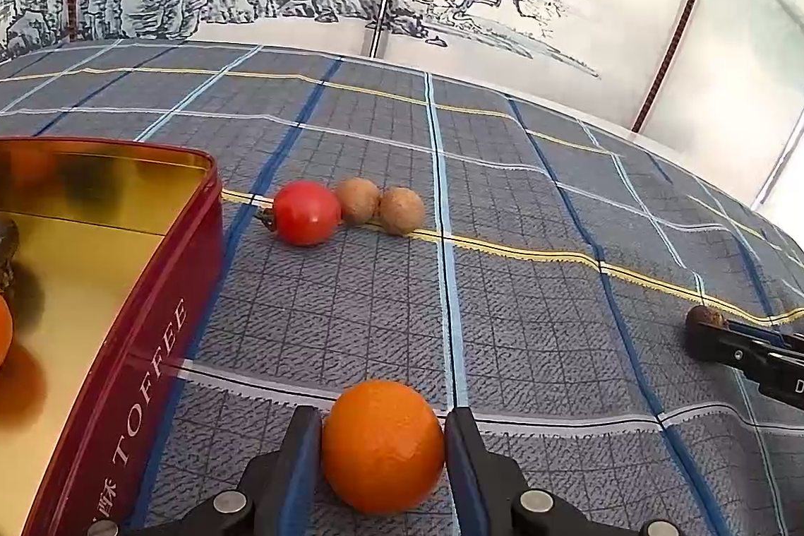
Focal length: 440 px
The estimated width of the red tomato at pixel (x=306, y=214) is 32 millimeters.
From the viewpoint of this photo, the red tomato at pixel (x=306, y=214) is 189 millimeters away.
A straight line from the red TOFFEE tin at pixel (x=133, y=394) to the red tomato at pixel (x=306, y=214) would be 112 millimeters long.
